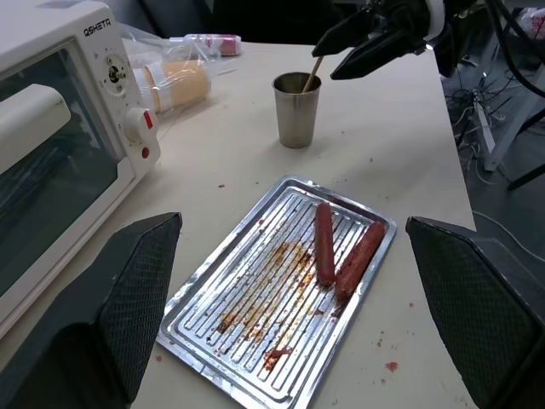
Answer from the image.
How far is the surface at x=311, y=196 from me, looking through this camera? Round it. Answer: 39 cm.
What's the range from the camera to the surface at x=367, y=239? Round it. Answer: Roughly 33 cm.
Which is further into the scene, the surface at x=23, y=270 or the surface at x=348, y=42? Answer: The surface at x=348, y=42, by depth.
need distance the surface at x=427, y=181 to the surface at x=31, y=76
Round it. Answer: Straight line: 41 cm.
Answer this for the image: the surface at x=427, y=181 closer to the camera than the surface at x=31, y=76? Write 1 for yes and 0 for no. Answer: 0
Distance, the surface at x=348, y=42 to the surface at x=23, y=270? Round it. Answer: Just about 38 cm.
